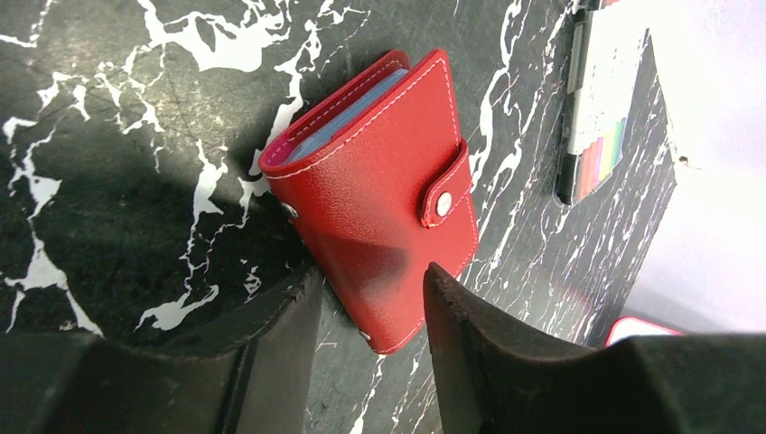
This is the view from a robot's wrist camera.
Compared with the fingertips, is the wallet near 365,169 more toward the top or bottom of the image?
Top.
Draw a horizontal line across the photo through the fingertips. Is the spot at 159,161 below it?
No.
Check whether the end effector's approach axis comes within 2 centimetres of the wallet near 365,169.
No.
